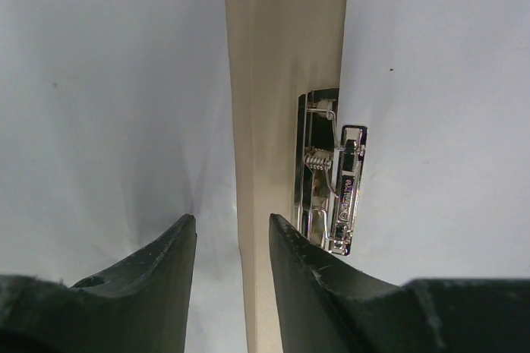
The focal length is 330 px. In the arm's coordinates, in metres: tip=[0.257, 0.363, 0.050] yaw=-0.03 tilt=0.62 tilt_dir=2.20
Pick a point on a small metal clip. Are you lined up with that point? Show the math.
Small metal clip: pixel (330, 152)
Spot straight below the gripper: (252, 198)
Offset right in the image: about 0.036 m
Offset up in the image: about 0.030 m
Image right, in the arm's axes = (cos(yaw), sin(yaw)) = (cos(-0.03), sin(-0.03)) = (1.000, -0.030)
Image up, in the arm's axes = (-sin(yaw), cos(yaw)) = (0.030, 1.000)
Move = offset right * image right + offset up * image up = 0.036 * (1.000, -0.030) + 0.030 * (0.030, 1.000) = (0.037, 0.029) m
Target = tip + move = (0.257, 0.363) + (0.037, 0.029) = (0.294, 0.392) m
Distance to move = sqrt(0.037^2 + 0.029^2) = 0.047 m
Lined up (within 0.02 m)? 0.047 >= 0.02, so no
